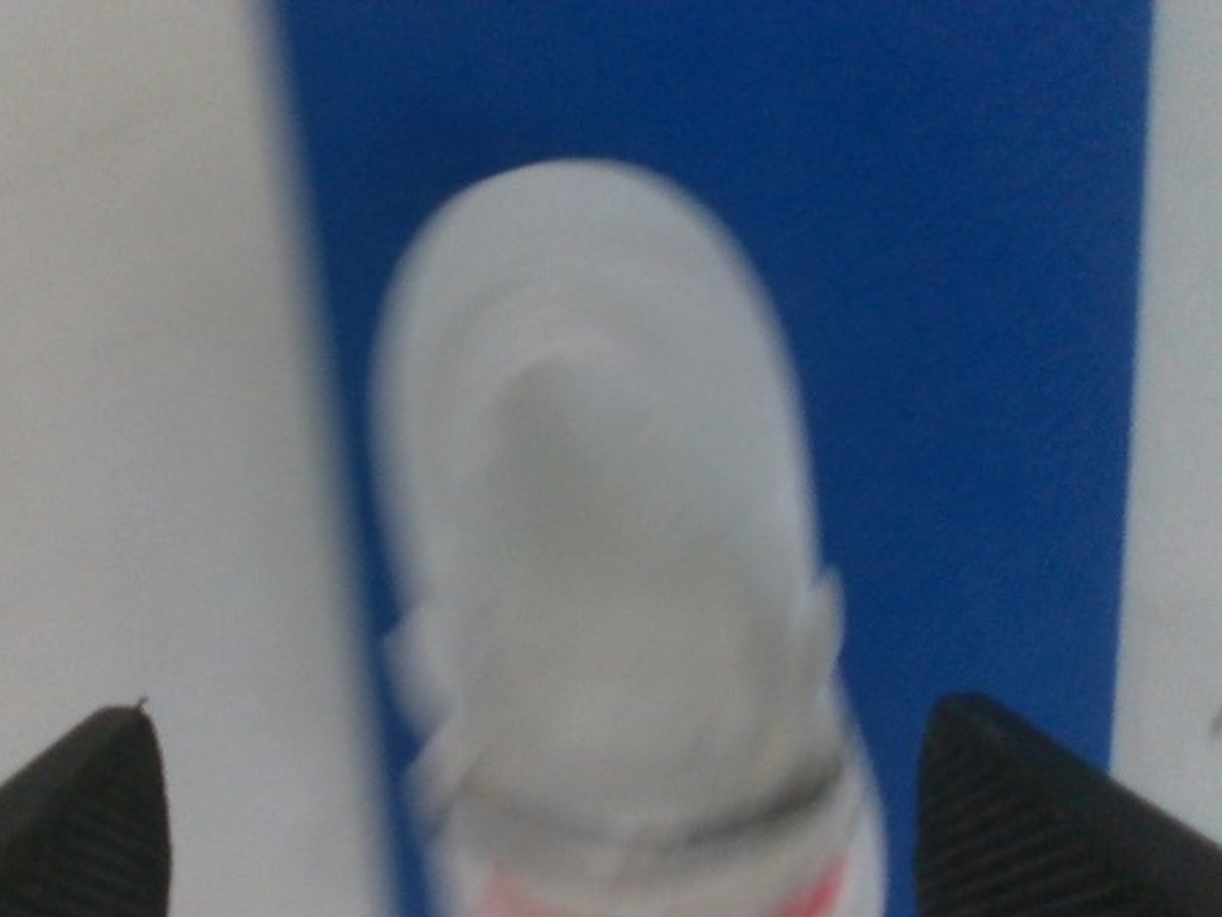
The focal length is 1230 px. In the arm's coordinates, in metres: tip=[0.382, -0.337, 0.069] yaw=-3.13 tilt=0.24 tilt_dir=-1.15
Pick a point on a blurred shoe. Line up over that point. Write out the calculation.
Blurred shoe: at (611, 545)
Where the gripper would land: (569, 666)
Offset right in the image ~ 0.005 m
Offset up in the image ~ 0.016 m
Image right, in the arm's axes = (cos(yaw), sin(yaw)) = (cos(-3.13), sin(-3.13)) = (-1.000, -0.012)
Image up, in the arm's axes = (-sin(yaw), cos(yaw)) = (0.012, -1.000)
Move = offset right * image right + offset up * image up = 0.005 * (-1.000, -0.012) + 0.016 * (0.012, -1.000) = (-0.005, -0.016) m
New position = tip + move = (0.382, -0.337) + (-0.005, -0.016) = (0.377, -0.353) m
Length of the move = sqrt((-0.005)**2 + (-0.016)**2) = 0.017 m
Lined up before moving (within 0.02 m)? 0.017 < 0.02, so yes
